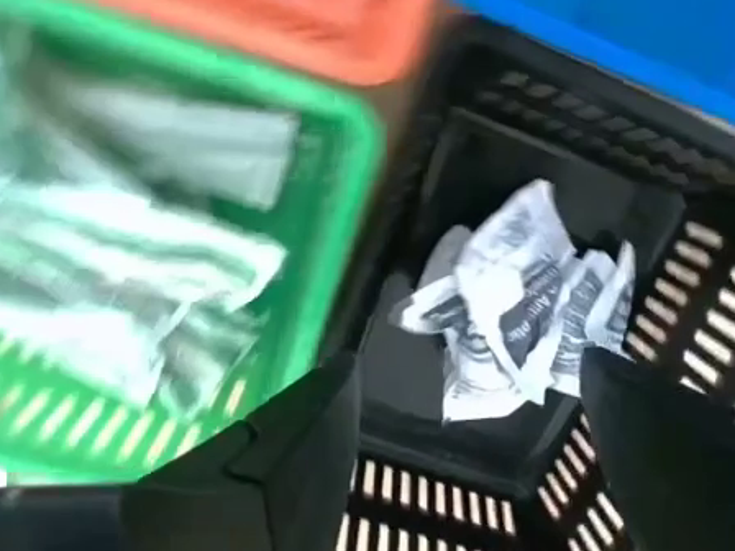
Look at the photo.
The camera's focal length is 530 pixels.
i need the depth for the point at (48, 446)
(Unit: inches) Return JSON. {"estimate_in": 5.6}
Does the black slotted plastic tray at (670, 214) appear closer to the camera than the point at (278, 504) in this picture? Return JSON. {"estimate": false}
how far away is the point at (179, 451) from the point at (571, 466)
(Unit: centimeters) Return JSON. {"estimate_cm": 12.7}
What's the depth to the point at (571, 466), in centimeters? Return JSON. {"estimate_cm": 17.9}
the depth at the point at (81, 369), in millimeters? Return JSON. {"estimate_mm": 150}
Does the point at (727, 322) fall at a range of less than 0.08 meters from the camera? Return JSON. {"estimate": false}
